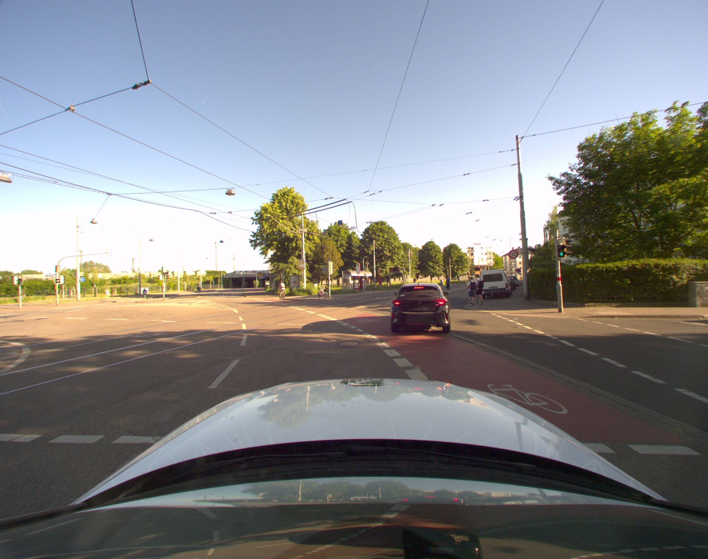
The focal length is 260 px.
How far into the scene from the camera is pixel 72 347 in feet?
23.6

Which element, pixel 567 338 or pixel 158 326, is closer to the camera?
pixel 567 338

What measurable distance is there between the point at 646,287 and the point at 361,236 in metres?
43.5

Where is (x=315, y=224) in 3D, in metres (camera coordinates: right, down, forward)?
(-6.44, -7.71, 38.96)

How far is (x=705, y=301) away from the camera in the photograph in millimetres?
10916

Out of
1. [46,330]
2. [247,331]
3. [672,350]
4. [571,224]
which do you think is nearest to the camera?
[672,350]

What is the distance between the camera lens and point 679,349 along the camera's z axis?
5.38 m

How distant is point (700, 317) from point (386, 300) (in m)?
14.6

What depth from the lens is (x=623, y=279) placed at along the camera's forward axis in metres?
11.8

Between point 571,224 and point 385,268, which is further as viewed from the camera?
point 385,268

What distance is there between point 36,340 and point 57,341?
0.83m

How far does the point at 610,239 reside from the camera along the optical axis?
18.8 meters

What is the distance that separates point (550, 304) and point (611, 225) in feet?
21.2

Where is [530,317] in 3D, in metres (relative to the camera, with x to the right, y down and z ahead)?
(6.87, 1.54, 10.59)

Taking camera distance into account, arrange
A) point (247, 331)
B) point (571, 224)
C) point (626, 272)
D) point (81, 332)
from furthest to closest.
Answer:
1. point (571, 224)
2. point (626, 272)
3. point (81, 332)
4. point (247, 331)

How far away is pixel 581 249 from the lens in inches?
674

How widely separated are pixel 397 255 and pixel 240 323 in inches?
1773

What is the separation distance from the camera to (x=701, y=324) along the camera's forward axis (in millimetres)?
7796

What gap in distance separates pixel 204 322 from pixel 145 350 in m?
4.84

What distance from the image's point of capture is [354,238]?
60.9 metres

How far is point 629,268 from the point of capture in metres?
11.8

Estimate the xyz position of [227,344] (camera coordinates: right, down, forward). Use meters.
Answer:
(-3.48, 1.74, 7.02)

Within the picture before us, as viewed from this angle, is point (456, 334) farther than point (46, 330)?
No
